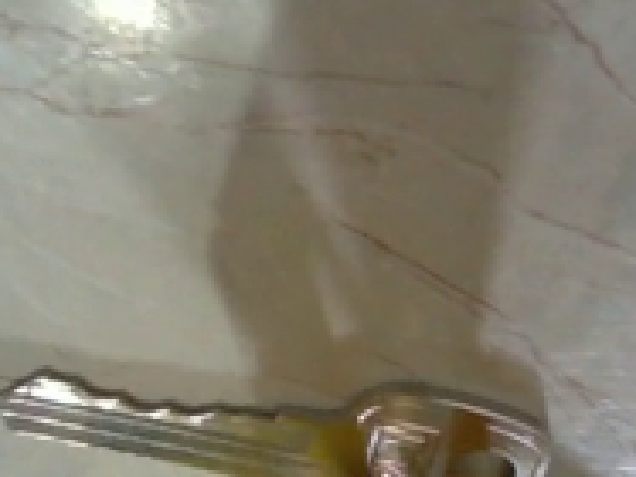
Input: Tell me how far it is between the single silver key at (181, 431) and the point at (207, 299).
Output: 1.9 centimetres
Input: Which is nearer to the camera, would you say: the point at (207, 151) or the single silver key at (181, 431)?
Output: The point at (207, 151)
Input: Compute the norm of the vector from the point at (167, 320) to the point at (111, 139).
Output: 1.9 centimetres
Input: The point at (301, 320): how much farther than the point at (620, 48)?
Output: 2.1 centimetres
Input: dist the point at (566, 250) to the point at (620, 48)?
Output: 1.8 centimetres
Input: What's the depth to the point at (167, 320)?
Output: 8.3 centimetres
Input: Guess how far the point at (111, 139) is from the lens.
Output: 7.1 centimetres
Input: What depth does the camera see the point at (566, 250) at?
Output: 7.2 centimetres
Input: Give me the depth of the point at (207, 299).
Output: 8.1 centimetres
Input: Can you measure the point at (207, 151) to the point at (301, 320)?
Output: 1.9 centimetres
